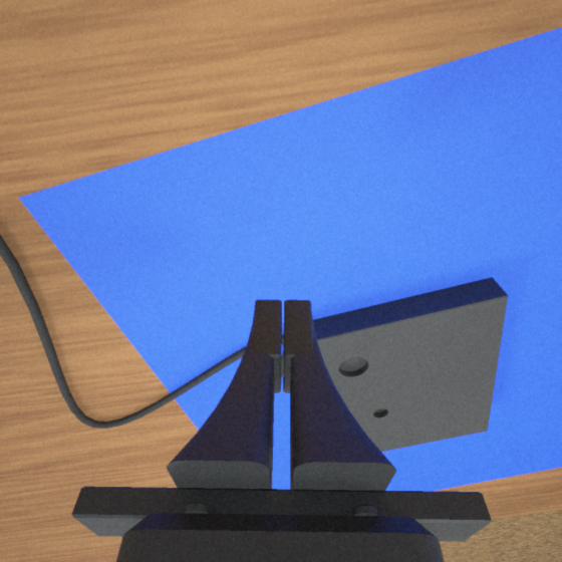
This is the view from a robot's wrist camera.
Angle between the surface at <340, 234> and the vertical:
90 deg
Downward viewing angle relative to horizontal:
53 deg
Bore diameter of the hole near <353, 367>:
0.7 inches
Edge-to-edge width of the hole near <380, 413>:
0.4 inches
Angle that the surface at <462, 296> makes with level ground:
90 deg
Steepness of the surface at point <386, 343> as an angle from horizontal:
0 deg
